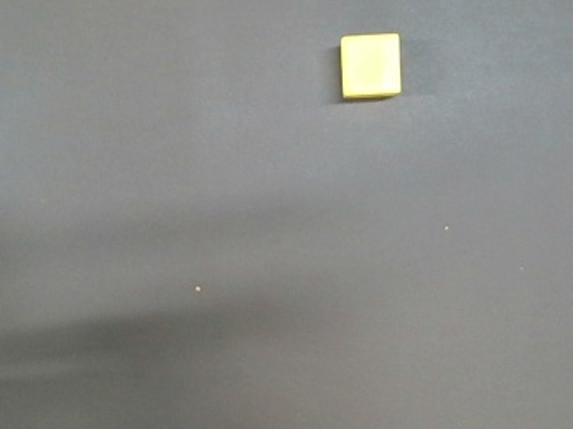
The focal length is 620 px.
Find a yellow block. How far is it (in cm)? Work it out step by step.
Position in the image: (370, 58)
Edges: (369, 36), (372, 97)
Apparent span = sqrt((372 - 369)**2 + (97 - 36)**2) = 61 px
Actual span ~ 5.0 cm
Depth = focal length * actual span / apparent span = 620 * 5.0 / 61 = 50.8 cm
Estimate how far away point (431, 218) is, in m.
0.575
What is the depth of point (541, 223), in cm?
57.1
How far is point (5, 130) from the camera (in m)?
0.579
